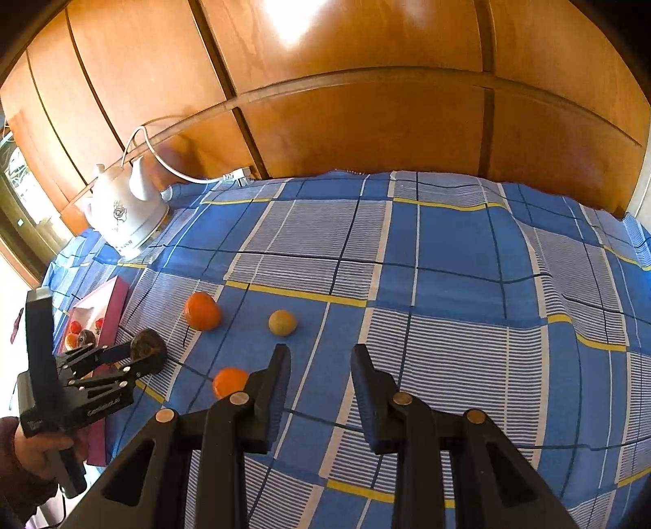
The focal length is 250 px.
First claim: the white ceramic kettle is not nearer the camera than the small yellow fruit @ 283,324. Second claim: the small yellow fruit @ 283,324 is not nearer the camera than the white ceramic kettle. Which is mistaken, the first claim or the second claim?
the second claim
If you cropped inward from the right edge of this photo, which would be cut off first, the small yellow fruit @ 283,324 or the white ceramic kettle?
the small yellow fruit
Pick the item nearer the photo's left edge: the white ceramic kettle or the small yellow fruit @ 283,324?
the white ceramic kettle
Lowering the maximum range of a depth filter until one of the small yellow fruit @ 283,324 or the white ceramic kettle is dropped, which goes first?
the white ceramic kettle
